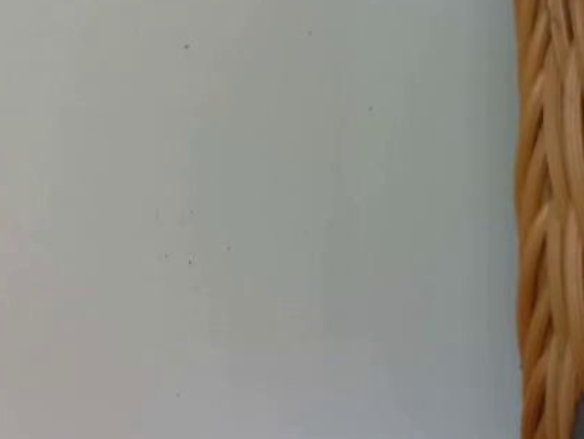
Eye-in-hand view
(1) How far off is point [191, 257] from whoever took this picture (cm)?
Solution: 24.2cm
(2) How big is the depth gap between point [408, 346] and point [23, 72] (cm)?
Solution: 4.9cm
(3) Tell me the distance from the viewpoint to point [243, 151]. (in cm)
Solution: 24.9cm
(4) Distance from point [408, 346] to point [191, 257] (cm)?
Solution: 7.7cm
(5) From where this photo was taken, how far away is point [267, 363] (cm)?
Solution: 25.2cm
